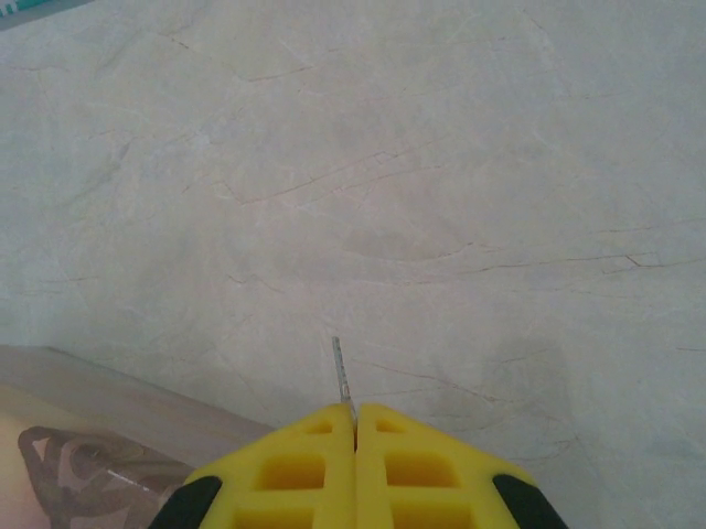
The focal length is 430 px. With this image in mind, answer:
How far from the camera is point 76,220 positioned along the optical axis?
0.253 meters

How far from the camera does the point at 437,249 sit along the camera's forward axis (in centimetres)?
17.3

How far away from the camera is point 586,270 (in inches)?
5.99

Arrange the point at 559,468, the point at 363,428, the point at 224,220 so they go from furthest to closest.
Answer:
the point at 224,220 > the point at 559,468 > the point at 363,428

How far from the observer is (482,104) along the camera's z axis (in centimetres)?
18.0

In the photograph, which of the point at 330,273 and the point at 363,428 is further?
the point at 330,273

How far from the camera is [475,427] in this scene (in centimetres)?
15.4

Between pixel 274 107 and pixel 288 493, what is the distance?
196 millimetres

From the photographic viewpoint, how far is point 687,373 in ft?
0.445

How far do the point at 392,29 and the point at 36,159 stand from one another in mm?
240

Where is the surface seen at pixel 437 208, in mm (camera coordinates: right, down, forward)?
(36, -23, 177)

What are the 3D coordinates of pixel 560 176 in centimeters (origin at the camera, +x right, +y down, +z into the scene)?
(8.0, -3.4, 16.2)

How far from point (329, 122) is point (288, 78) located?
0.124ft

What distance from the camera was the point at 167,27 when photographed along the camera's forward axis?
0.861 feet

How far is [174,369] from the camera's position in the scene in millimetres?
205

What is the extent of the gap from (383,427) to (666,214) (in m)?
0.131

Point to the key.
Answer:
(342,380)

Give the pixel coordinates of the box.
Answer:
[99, 441]

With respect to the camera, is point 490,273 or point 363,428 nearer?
point 363,428
